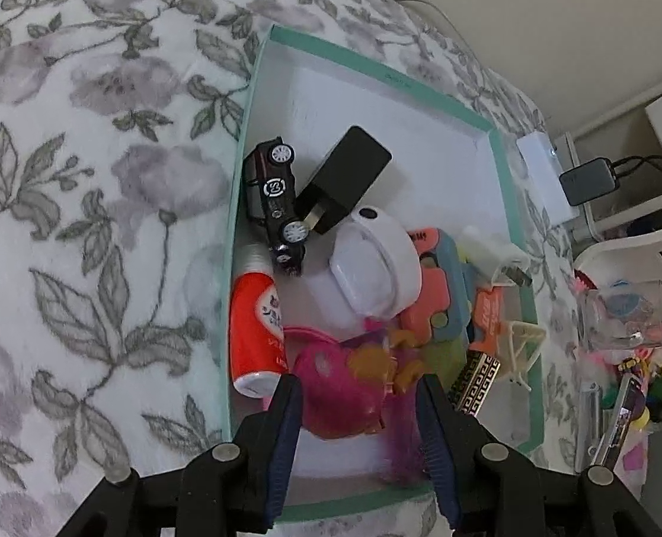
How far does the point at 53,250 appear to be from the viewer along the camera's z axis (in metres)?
0.143

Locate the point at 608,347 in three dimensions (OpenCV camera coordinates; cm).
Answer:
(33.9, 9.3, 34.2)

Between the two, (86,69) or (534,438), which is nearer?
(86,69)

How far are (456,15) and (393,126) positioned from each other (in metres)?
0.285

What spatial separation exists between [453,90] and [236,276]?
31.9 cm

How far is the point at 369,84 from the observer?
0.268 m

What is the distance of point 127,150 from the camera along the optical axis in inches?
6.86

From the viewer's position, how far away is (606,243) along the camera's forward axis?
0.362 m

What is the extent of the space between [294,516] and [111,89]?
25.6cm

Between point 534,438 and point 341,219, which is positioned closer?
point 341,219

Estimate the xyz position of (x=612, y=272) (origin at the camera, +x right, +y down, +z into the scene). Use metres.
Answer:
(0.380, -0.001, 0.387)

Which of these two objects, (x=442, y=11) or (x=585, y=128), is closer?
(x=442, y=11)

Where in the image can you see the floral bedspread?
(32, 240)

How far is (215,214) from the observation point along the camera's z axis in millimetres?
190

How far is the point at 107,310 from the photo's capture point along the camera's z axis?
15.0 cm

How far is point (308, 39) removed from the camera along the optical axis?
0.225 m

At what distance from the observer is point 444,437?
8.2 centimetres

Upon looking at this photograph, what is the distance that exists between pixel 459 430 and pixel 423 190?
214 mm
